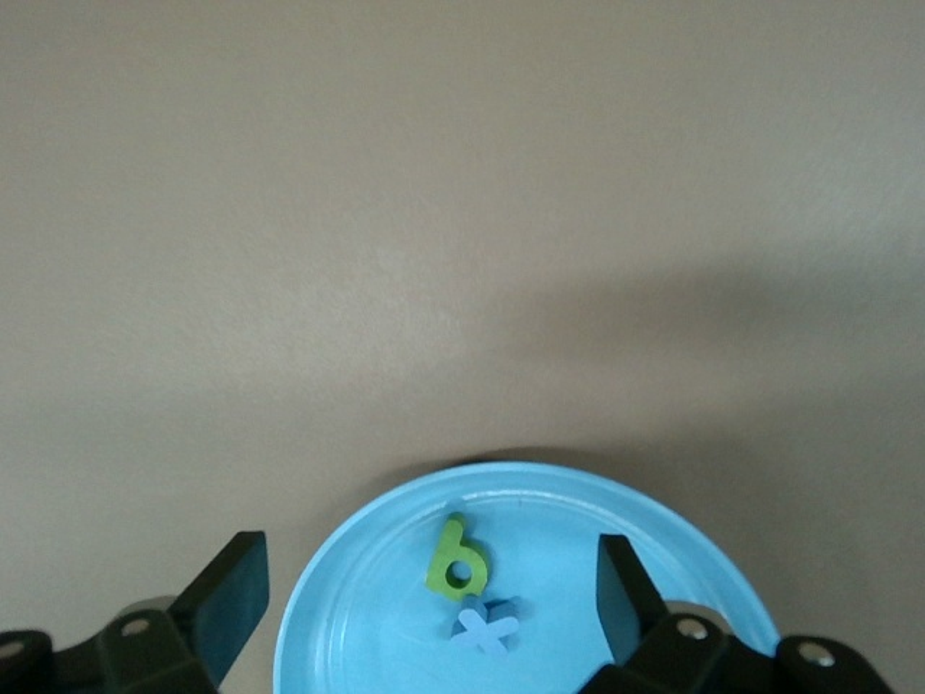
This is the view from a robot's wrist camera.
**If I'm looking through this camera, how far away is the green lower-case letter at (457, 557)? A rough figure will do.**
roughly 0.23 metres

**For alignment with the blue plate at (347, 620), how should the TCP move sideways and vertically in the tool frame? A rough figure will do.**
0.04 metres to the left, 0.06 metres down

**Going 0.15 metres along the direction the fingers point: short of the blue plate at (347, 620) still? Write 1 for yes and 0 for no.**
0

